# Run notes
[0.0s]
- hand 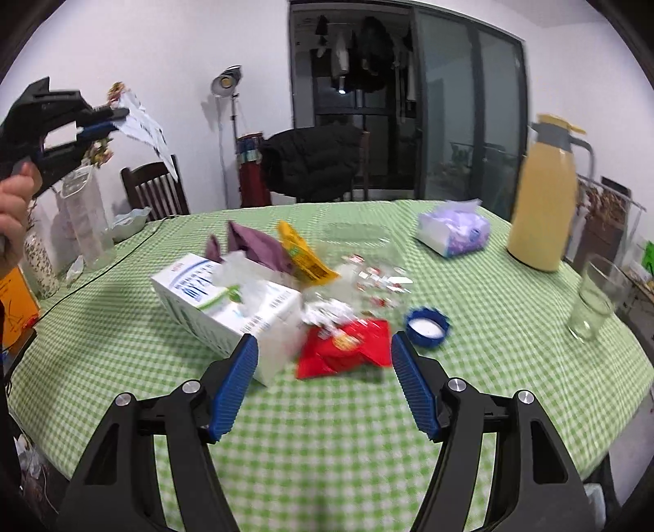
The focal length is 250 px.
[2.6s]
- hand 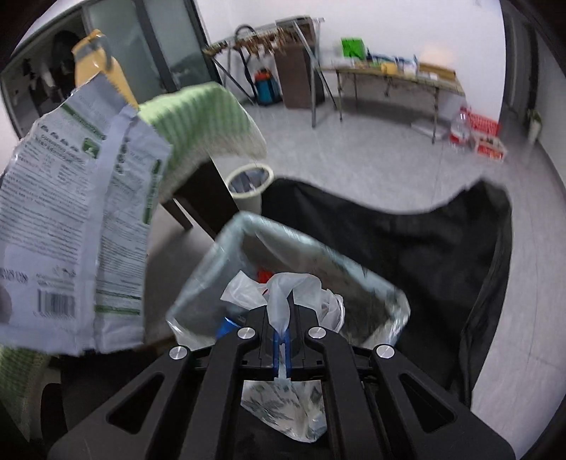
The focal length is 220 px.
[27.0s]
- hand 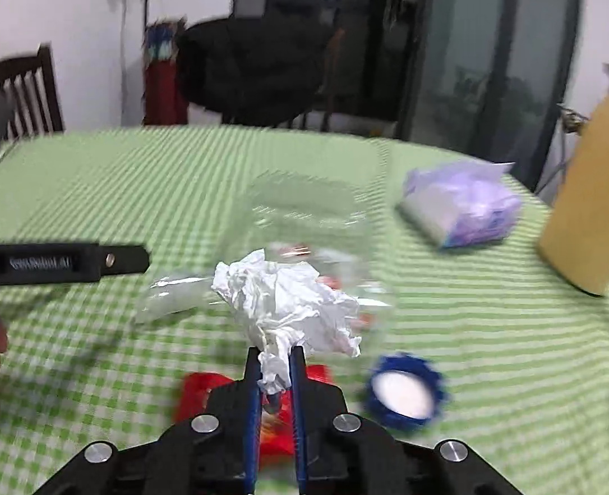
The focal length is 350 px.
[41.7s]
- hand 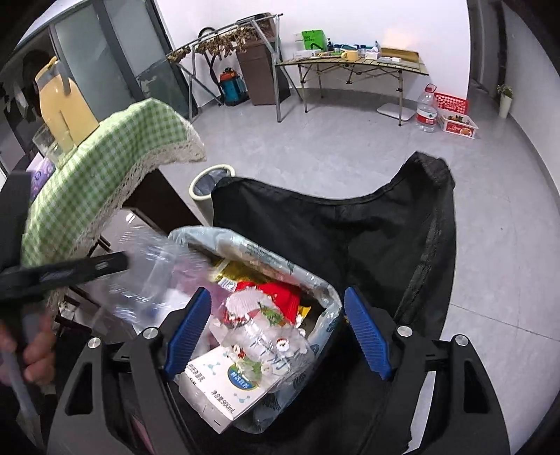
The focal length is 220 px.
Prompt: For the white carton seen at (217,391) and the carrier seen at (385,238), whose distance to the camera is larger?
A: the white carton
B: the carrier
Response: B

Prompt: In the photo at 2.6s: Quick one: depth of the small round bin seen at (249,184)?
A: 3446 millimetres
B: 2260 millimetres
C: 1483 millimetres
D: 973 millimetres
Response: D

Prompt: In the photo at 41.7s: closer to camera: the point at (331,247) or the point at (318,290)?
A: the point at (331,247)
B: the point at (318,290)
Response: B

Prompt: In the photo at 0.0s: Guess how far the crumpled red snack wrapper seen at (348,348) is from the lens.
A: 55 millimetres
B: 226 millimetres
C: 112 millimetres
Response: B

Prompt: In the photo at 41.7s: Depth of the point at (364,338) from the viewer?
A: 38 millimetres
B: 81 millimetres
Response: B

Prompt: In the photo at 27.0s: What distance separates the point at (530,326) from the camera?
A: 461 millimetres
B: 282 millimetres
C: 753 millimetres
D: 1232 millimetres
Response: B

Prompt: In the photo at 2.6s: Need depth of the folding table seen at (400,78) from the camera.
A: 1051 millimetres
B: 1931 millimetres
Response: A

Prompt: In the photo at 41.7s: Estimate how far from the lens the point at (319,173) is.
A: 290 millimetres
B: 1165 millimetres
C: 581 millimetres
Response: B

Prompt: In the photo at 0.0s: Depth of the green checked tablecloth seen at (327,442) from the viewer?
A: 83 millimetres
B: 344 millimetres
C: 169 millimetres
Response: C

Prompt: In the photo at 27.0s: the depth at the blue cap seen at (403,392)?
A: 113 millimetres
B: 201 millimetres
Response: B

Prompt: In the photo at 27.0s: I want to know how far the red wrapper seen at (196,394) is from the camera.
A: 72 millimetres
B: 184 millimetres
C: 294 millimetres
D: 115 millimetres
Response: B

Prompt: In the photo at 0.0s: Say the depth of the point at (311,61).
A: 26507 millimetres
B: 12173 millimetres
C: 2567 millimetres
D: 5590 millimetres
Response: C

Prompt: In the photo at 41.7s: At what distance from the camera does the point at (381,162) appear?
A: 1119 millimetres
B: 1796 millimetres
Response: A

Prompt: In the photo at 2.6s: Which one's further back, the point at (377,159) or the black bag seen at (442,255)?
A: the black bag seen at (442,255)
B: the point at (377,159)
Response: B

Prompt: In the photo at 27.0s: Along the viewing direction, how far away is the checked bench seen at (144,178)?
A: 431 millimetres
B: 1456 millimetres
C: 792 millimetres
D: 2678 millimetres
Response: A

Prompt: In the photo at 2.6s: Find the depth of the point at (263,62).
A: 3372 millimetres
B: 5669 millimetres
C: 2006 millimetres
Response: C

